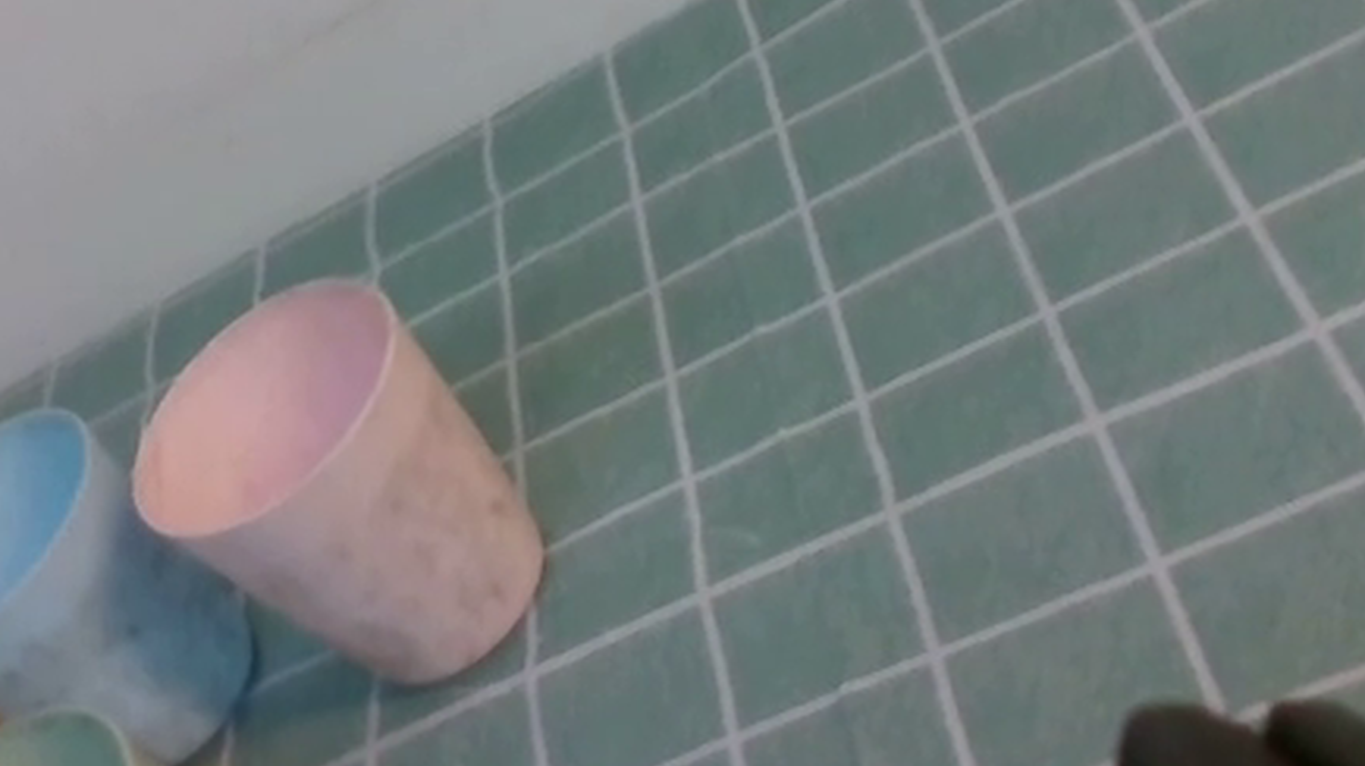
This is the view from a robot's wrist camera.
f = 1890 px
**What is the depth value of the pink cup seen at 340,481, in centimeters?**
About 41.0cm.

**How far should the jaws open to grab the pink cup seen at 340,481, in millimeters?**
About 65mm.

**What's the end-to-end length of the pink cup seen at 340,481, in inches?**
About 4.0in.

